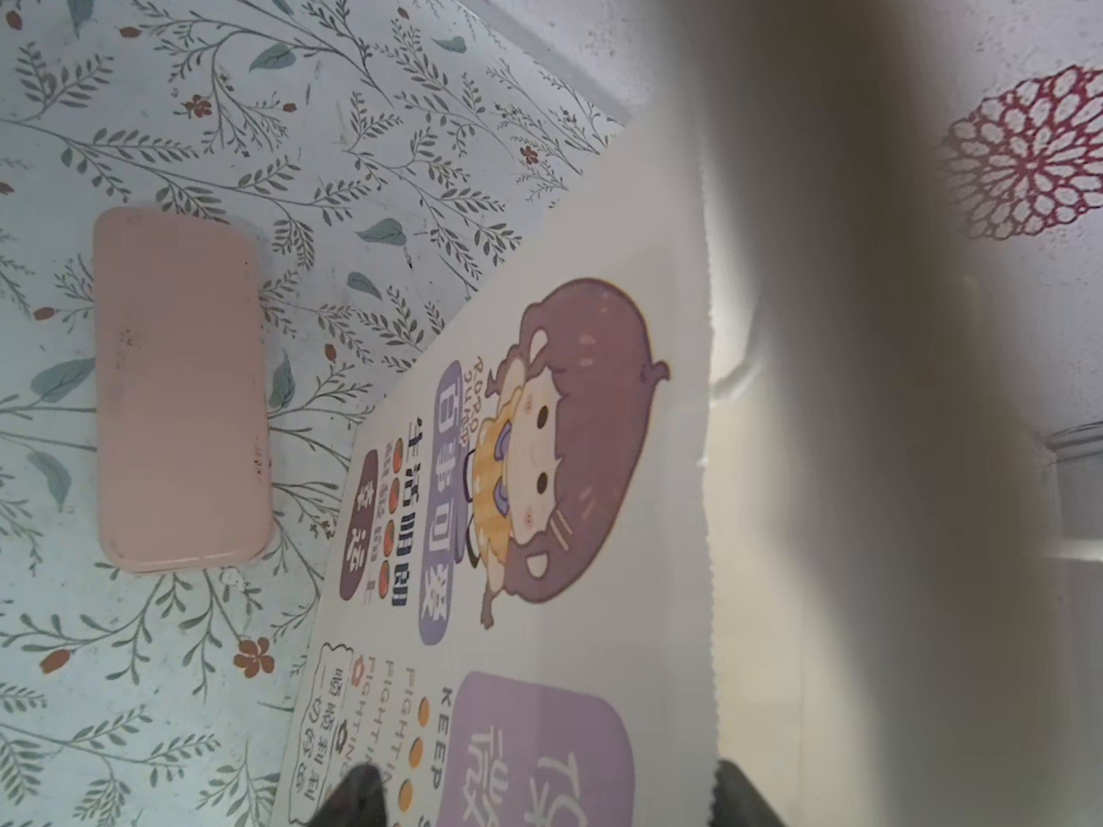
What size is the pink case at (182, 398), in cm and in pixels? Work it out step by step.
Real size: about 16.2 cm
Edges: (179, 215), (186, 566)
Apparent size = sqrt((186 - 179)^2 + (566 - 215)^2) = 351 px
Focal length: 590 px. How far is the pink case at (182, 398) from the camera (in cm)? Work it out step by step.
Distance = focal length * real size / apparent size = 590 * 16.2 / 351 = 27.2 cm
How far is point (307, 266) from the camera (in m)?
0.352
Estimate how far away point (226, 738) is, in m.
0.283
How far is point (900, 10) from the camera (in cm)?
43.6
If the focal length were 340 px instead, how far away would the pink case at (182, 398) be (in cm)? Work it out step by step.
Distance = focal length * real size / apparent size = 340 * 16.2 / 351 = 15.7 cm
